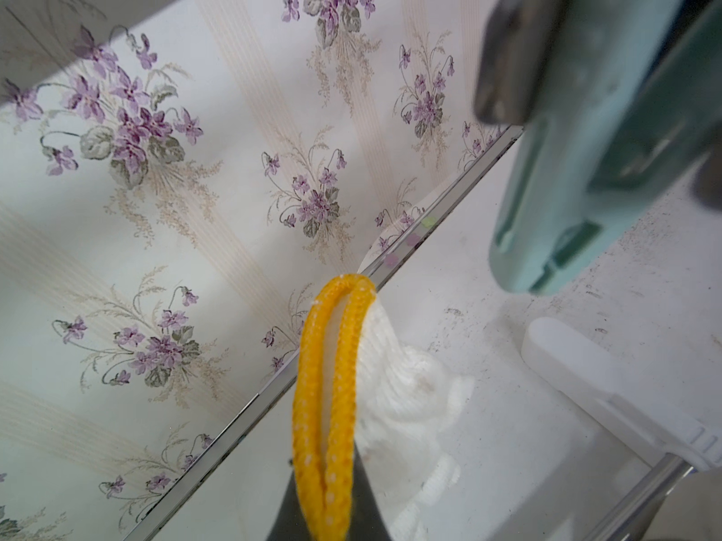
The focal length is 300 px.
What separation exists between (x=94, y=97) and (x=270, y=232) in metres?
0.185

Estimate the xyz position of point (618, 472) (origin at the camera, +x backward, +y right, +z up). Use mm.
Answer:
(-251, 191, -141)

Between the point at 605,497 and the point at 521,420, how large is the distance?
0.065m

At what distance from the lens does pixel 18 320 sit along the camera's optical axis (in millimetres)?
212

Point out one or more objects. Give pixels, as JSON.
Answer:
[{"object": "clip", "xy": [582, 177]}]

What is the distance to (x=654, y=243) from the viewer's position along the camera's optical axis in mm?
356

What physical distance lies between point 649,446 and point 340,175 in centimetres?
35.7

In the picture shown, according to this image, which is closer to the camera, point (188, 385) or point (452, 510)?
point (452, 510)

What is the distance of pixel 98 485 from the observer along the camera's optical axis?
0.293m

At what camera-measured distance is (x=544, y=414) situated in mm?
284

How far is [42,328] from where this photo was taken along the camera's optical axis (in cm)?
22.5

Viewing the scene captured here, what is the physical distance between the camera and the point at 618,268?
0.349 m

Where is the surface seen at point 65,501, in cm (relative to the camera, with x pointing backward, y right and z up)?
(-27.5, -29.5, -21.6)

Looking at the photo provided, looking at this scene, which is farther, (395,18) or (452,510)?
(395,18)

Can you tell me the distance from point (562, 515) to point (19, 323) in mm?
438

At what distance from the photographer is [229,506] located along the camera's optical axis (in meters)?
0.302

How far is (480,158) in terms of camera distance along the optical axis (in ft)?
1.785
